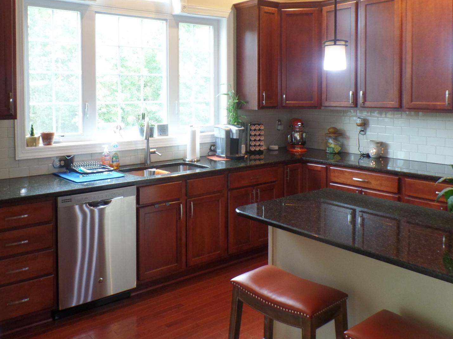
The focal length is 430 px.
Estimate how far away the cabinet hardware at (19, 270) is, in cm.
268.4
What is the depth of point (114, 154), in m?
3.639
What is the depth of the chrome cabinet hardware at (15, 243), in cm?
267.8
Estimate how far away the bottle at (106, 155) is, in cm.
363.7
